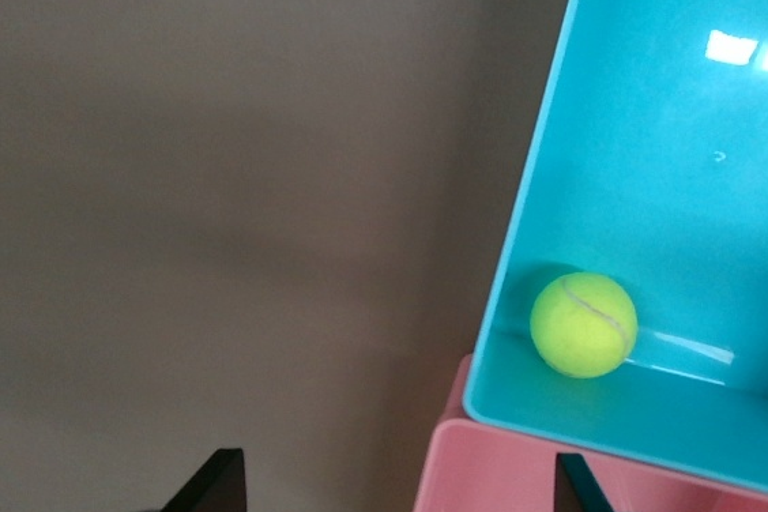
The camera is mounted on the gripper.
1. What is the distance between the camera and the ball?
Options: 34 cm | 14 cm | 22 cm
34 cm
2. need width of the ball
Options: 7 cm | 13 cm
7 cm
